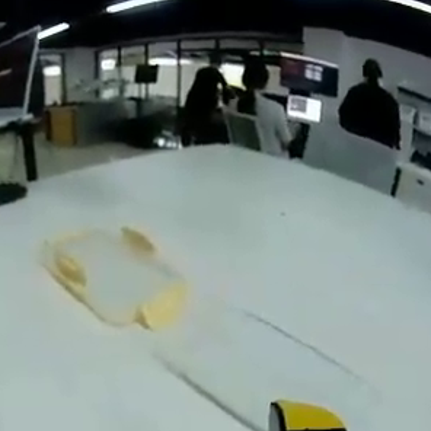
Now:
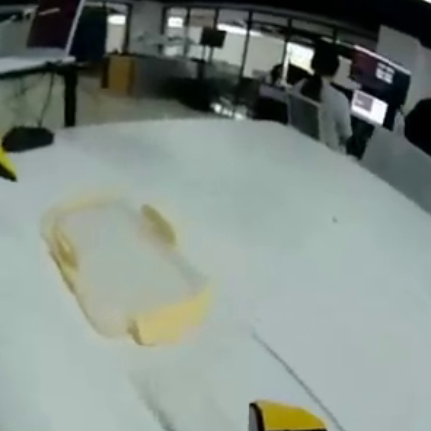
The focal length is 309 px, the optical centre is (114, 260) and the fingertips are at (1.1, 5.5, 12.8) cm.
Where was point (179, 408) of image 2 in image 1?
[191, 368]
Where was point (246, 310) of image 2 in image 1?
[226, 292]
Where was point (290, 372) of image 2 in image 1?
[276, 329]
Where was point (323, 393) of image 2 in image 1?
[311, 339]
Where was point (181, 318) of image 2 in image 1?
[174, 304]
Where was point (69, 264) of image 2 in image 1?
[74, 280]
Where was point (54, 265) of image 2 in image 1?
[58, 284]
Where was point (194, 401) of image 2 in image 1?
[202, 362]
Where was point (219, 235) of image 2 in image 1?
[189, 241]
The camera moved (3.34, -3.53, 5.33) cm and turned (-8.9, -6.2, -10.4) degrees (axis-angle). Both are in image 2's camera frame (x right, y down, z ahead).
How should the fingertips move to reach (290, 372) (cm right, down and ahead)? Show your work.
Match in image 1: (276, 329)
Lens distortion: too large to triangulate
Depth ≈ 20.5 cm
Right of the camera ≈ 14.0 cm
Down from the camera ≈ 8.9 cm
From the fingertips = (right, down, depth) - fingertips = (14.0, 8.9, 20.5) - (1.1, 5.5, 12.8) = (12.9, 3.4, 7.7) cm
If I closed now, would that point be between the fingertips? no
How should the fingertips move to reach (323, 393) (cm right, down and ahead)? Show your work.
Match in image 1: (311, 339)
Lens distortion: too large to triangulate
Depth ≈ 18.7 cm
Right of the camera ≈ 16.7 cm
Down from the camera ≈ 10.6 cm
From the fingertips = (right, down, depth) - fingertips = (16.7, 10.6, 18.7) - (1.1, 5.5, 12.8) = (15.6, 5.1, 5.9) cm
If I closed now, would that point be between the fingertips? no
